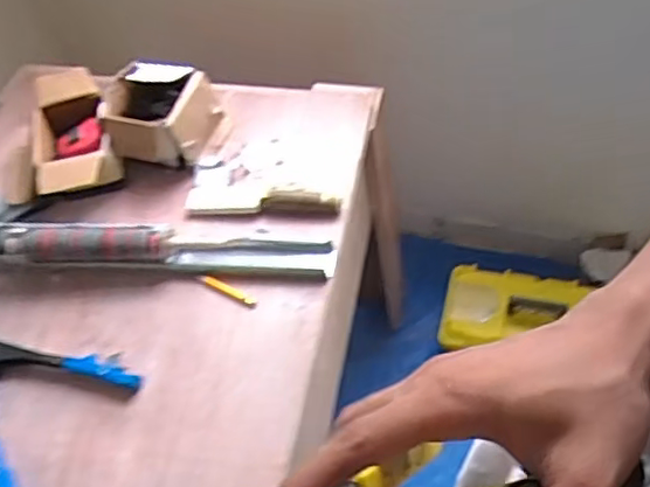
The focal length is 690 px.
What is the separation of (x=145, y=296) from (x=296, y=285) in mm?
204

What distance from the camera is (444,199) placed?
176.7 cm

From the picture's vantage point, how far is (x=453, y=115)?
1522 mm

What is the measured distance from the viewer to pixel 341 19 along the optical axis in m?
1.671

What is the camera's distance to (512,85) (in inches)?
53.13

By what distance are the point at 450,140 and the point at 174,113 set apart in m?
0.751

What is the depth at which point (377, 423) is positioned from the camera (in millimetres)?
263

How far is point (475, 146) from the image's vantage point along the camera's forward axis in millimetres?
1541

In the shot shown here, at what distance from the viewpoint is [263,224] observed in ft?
3.301

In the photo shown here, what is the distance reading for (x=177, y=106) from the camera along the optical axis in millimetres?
1042

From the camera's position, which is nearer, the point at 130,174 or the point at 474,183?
the point at 130,174

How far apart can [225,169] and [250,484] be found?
1.575ft

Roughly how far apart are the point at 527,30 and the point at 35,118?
2.752 ft

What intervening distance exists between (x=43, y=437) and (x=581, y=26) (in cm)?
104.4

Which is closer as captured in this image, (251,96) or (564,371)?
(564,371)

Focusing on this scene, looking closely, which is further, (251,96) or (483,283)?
(483,283)

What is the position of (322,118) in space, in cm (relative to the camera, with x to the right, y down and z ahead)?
(0.0, -20.4, 113.5)

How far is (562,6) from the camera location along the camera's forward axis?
1142 millimetres

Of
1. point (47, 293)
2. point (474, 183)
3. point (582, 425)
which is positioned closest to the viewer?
point (582, 425)

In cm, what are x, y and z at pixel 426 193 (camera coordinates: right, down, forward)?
(26.9, -13.2, 178.2)

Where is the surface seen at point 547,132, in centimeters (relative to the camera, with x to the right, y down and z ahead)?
(48.3, -24.1, 142.9)

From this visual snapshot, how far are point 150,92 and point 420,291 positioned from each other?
2.900ft

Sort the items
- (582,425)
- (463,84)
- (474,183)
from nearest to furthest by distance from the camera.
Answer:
(582,425)
(463,84)
(474,183)
